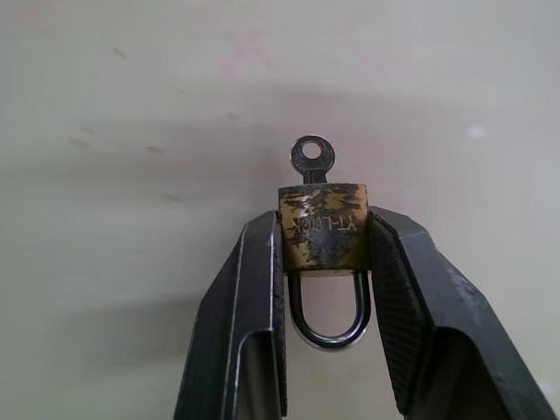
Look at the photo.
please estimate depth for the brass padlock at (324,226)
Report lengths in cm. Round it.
about 9 cm

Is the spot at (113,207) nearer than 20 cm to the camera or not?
yes

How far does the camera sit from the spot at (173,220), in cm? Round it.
about 10 cm

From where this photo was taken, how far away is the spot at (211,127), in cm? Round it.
about 11 cm

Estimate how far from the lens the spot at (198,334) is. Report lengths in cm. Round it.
about 6 cm

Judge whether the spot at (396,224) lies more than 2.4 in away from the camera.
yes

